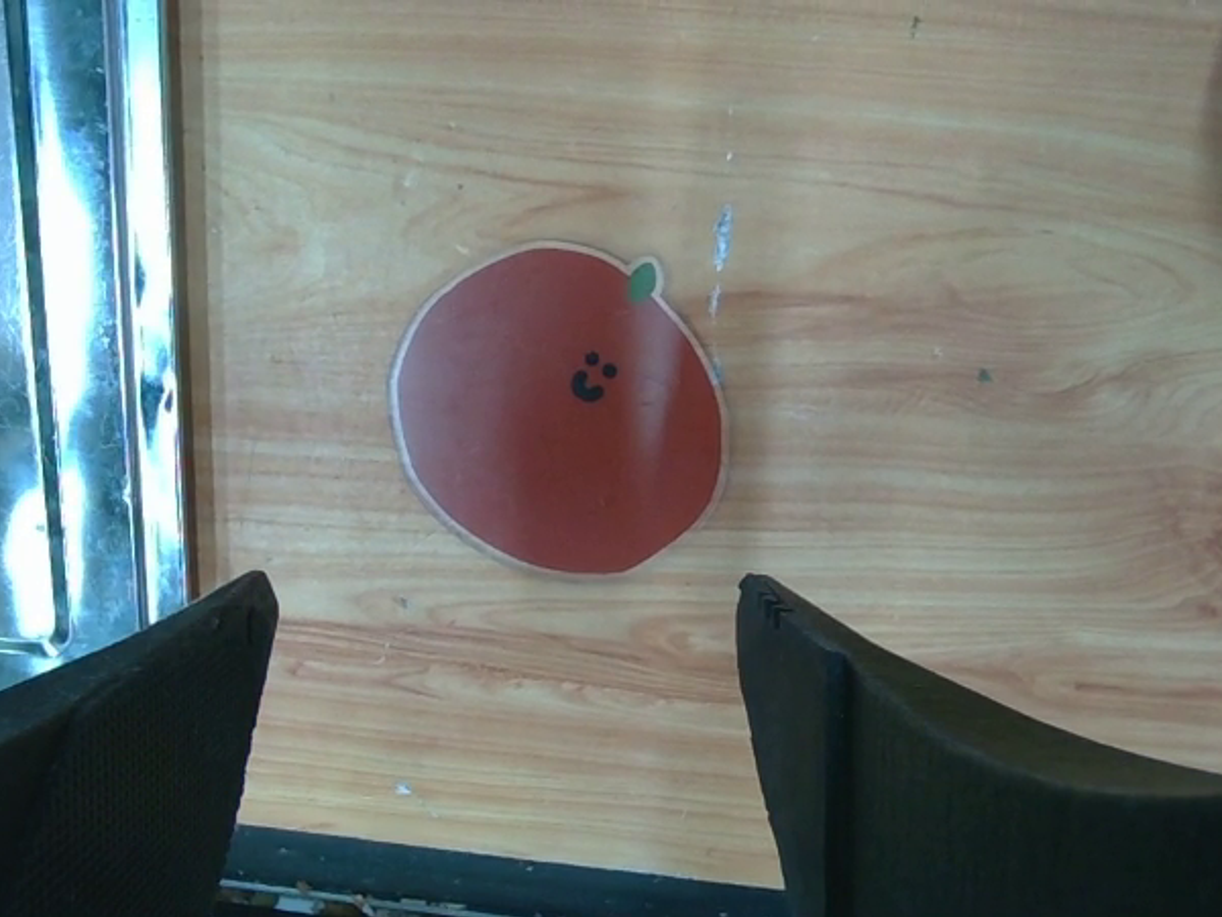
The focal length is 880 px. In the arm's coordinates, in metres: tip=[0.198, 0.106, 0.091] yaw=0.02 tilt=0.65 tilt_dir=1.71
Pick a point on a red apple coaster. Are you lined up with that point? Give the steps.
Red apple coaster: at (552, 386)
Where the gripper would land, going straight down: (548, 492)
Offset right in the image ~ 0.001 m
Offset up in the image ~ 0.027 m
Image right, in the arm's axes = (cos(yaw), sin(yaw)) = (cos(0.02), sin(0.02)) = (1.000, 0.020)
Image up, in the arm's axes = (-sin(yaw), cos(yaw)) = (-0.020, 1.000)
Move = offset right * image right + offset up * image up = 0.001 * (1.000, 0.020) + 0.027 * (-0.020, 1.000) = (0.000, 0.027) m
Goal = tip + move = (0.198, 0.106) + (0.000, 0.027) = (0.198, 0.133) m
Length of the move = sqrt(0.000**2 + 0.027**2) = 0.027 m
Lined up (within 0.02 m)? 0.027 >= 0.02, so no
